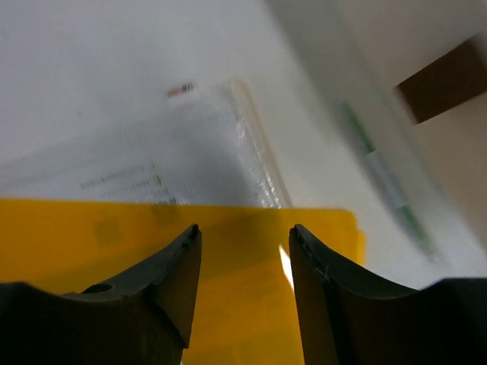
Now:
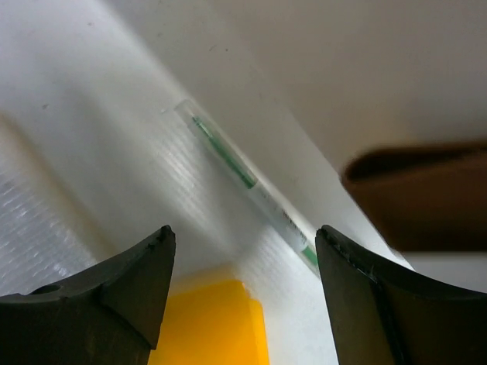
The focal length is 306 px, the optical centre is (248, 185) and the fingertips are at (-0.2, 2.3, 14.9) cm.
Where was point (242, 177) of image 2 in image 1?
[366, 143]
